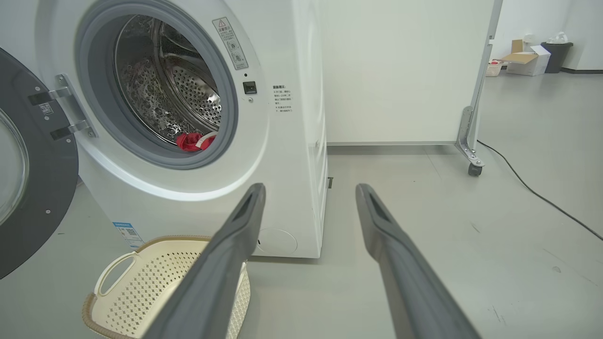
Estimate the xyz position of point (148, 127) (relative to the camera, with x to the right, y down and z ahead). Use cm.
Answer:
(-35.7, -14.3, 54.0)

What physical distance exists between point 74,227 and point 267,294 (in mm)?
823

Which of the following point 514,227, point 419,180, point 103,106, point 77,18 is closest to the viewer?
point 77,18

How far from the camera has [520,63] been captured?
82.78 inches

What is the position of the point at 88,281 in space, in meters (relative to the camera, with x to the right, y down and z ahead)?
(-0.582, 0.258, 0.615)

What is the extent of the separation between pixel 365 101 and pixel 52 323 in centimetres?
116.6

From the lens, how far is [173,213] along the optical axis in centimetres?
54.9

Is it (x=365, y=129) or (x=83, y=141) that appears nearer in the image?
(x=83, y=141)

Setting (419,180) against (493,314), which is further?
(419,180)

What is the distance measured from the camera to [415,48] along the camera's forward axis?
816mm

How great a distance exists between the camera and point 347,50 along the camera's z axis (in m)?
0.847

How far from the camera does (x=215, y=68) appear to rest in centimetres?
36.7

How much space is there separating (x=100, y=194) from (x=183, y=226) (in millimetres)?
219

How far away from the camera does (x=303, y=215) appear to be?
0.504m

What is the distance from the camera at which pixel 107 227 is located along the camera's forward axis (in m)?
0.812

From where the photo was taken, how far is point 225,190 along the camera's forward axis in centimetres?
49.7

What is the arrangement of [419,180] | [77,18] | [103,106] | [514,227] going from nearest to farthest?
[77,18], [103,106], [514,227], [419,180]

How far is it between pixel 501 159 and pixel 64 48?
1370 millimetres

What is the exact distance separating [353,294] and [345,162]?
25.34 inches

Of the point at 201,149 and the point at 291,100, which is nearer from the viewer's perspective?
the point at 291,100

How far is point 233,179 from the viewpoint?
490mm

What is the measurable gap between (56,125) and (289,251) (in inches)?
21.20

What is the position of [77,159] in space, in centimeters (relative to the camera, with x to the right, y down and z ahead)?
(-45.1, -5.9, 45.5)
